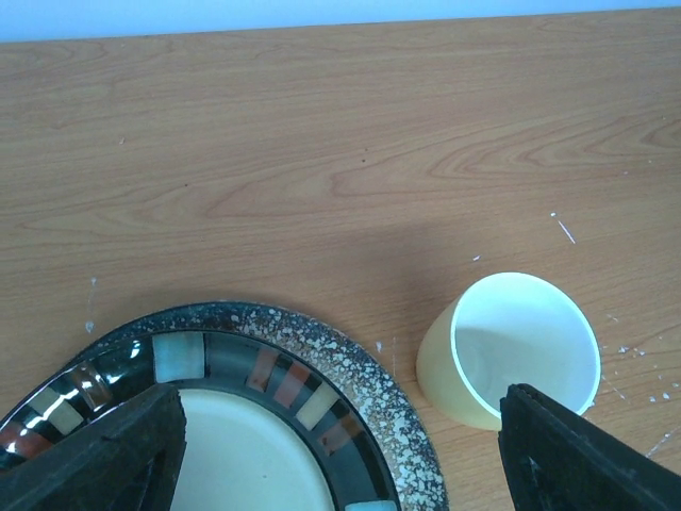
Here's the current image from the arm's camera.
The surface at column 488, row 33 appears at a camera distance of 18 inches.
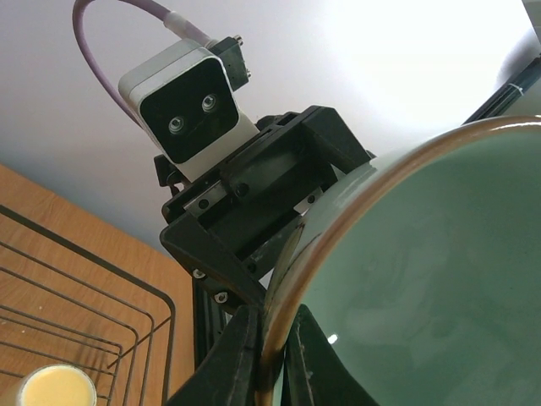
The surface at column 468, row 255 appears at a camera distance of 5 inches.
